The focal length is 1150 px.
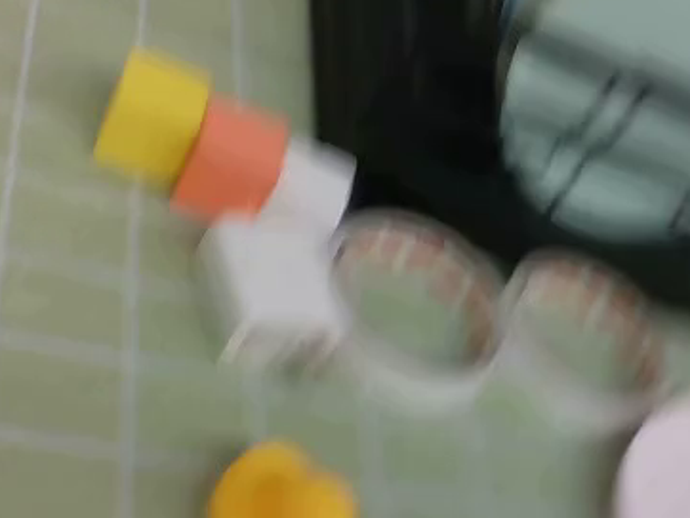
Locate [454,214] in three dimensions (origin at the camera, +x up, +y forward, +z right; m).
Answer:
(0.021, 0.536, 0.051)

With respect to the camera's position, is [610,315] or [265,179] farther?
[610,315]

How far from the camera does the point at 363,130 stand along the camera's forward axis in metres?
0.522

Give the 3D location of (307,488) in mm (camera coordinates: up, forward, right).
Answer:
(-73, 365, -12)

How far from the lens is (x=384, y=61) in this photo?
1.821 ft

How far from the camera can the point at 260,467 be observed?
1.248 ft

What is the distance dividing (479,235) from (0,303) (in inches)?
8.98

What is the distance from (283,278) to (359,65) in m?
0.161

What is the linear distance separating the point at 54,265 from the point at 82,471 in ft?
0.282

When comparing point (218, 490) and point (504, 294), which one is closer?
point (218, 490)

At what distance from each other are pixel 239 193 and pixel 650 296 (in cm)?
21.8

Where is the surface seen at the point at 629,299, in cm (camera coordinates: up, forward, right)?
(-2.0, 55.1, 13.8)

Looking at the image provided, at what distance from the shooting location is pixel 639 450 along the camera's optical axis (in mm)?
484

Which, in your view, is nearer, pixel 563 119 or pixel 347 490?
pixel 347 490

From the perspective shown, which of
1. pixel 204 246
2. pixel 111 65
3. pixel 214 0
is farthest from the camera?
pixel 214 0

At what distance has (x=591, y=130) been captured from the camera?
541 millimetres

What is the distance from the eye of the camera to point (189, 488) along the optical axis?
38.3 centimetres

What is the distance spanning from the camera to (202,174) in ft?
1.537

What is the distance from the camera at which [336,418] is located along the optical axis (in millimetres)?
430

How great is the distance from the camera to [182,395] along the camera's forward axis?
1.339ft

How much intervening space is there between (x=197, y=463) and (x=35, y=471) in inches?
2.08

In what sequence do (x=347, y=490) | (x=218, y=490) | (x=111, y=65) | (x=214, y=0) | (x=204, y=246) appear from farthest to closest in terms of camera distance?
(x=214, y=0), (x=111, y=65), (x=204, y=246), (x=347, y=490), (x=218, y=490)

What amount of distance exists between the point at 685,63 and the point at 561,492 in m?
0.221
